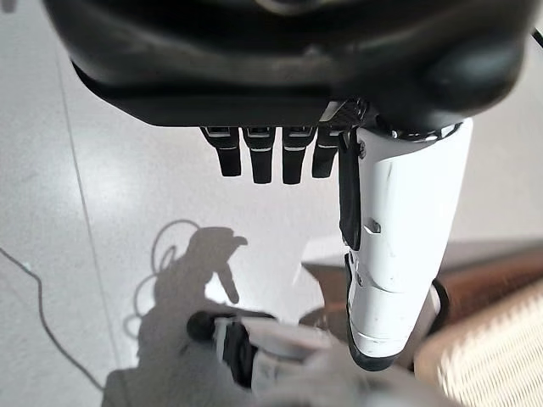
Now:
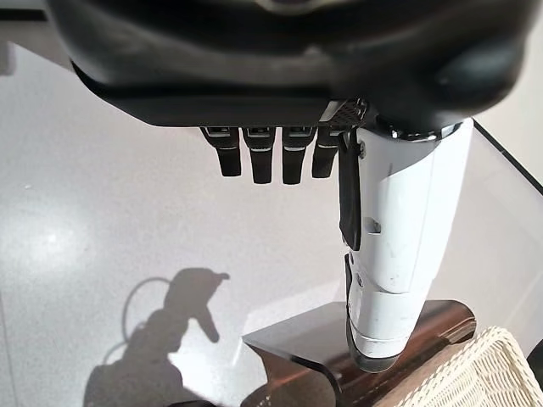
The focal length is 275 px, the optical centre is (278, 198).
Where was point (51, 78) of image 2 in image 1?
out of view
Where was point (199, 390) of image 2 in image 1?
[261, 303]
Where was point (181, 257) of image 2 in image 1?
[243, 180]
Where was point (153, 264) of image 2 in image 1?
[217, 184]
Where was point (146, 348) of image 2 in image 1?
[212, 259]
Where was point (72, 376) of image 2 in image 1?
[148, 274]
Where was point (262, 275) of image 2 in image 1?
[322, 206]
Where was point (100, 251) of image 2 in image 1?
[168, 166]
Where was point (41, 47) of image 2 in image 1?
out of view
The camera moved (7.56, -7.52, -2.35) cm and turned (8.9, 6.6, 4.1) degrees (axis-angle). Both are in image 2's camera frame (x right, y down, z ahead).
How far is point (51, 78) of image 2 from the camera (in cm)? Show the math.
Match in image 1: out of view, so can't triangulate
Depth ≈ 73.4 cm
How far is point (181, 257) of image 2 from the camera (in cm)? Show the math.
Match in image 1: (243, 180)
Lens distortion: small
Without the rotation = (243, 180) rotated by (-8.9, -6.6, -4.1) degrees = (210, 227)
Shift in y = 227 - 257 = -30 px
Pixels from centre = 227 - 198 = 29 px
Depth = (focal length · move down - pixels from centre · move ahead) / shift = (275 · (-7.52) - 29 · (-2.35)) / (-30) = (-2068 - (-68.15)) / (-30) = -1999.85 / (-30) = 66.7 cm
